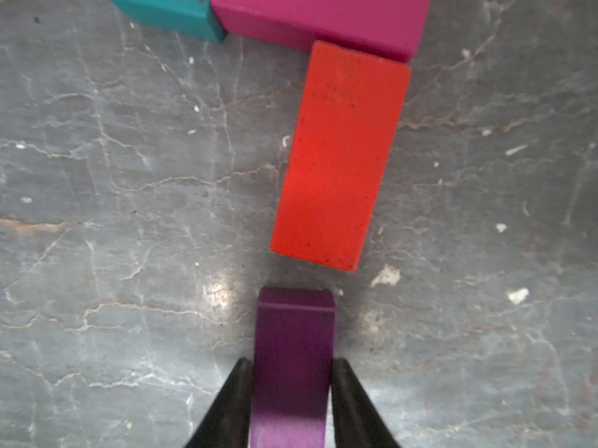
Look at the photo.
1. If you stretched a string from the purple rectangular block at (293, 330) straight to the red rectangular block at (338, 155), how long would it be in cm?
About 5.5 cm
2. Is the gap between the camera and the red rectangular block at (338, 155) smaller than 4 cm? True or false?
False
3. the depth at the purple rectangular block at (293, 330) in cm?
About 8.7 cm
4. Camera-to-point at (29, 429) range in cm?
About 11.8 cm
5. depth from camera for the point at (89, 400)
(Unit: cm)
About 11.4 cm
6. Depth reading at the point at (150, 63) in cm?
About 8.8 cm
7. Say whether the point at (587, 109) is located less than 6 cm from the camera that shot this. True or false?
False
